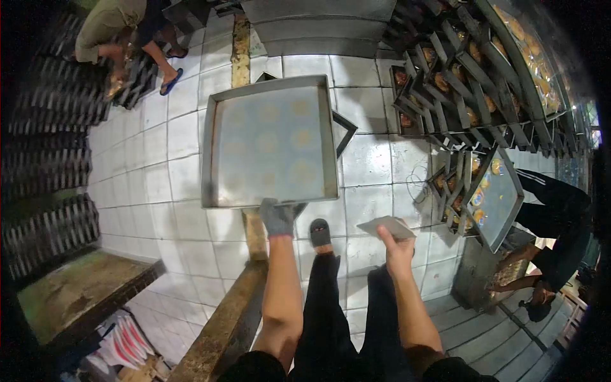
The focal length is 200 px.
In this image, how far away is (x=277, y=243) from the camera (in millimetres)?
490

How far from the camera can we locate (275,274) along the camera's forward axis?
434mm

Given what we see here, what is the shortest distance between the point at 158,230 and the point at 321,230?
123.8cm

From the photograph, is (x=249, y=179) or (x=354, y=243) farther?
(x=354, y=243)

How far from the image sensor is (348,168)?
109.2cm

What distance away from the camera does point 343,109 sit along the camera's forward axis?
3.472ft

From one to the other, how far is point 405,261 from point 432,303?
137.7 cm

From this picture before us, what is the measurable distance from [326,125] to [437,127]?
567 mm

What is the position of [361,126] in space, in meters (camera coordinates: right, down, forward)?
(0.331, -0.394, 1.081)

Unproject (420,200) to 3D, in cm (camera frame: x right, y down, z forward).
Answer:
(71.1, 4.3, 107.8)

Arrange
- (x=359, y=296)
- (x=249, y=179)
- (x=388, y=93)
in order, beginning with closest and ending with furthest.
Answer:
(x=249, y=179)
(x=388, y=93)
(x=359, y=296)

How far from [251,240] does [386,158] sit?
94.8 cm

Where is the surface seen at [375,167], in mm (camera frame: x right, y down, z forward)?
(407, -151, 1084)

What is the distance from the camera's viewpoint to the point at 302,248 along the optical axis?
1.164 meters

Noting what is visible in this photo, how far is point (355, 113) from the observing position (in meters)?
1.068

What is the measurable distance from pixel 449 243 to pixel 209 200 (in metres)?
1.506

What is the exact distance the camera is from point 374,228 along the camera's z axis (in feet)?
1.295

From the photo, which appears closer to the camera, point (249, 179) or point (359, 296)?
point (249, 179)

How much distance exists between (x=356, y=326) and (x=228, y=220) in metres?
1.230

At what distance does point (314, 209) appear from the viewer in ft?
3.770

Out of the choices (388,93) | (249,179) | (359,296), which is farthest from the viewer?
(359,296)

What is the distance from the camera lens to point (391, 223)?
37.6 cm

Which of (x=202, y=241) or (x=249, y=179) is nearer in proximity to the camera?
(x=249, y=179)
